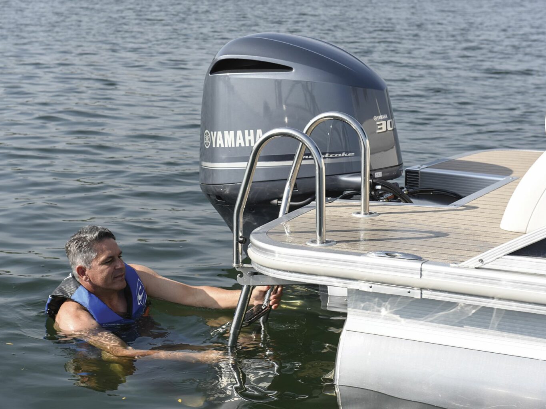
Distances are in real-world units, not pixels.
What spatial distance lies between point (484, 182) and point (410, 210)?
1.35 meters

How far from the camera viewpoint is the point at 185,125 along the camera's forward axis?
9.38 meters

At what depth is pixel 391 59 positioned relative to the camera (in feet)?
47.2

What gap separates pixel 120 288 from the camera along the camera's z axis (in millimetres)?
3808

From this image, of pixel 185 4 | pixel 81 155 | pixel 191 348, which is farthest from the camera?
pixel 185 4

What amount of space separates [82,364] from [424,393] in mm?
1774

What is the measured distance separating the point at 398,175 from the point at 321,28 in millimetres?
14276

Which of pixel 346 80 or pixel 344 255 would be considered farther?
pixel 346 80

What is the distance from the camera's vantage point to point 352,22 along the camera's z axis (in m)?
19.9

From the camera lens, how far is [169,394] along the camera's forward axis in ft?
11.3

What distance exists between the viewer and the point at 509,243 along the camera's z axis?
2.61 metres

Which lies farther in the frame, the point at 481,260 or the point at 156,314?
the point at 156,314

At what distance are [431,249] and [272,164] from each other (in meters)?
1.45

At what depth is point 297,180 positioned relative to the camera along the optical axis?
4.07 metres

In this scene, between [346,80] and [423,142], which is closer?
[346,80]

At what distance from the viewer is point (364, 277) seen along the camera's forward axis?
8.96 ft

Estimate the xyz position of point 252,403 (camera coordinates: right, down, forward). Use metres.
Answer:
(-0.09, 0.90, 3.35)

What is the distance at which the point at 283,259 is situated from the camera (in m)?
2.84

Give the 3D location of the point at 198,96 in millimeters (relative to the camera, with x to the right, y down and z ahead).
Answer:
(-1104, -1603, 10994)

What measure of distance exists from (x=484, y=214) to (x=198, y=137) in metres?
5.81

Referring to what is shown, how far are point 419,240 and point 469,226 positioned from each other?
364 millimetres

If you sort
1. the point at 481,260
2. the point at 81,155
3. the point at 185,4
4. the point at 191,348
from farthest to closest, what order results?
the point at 185,4 → the point at 81,155 → the point at 191,348 → the point at 481,260

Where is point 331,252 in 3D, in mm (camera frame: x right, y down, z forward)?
(222, 183, 2798)
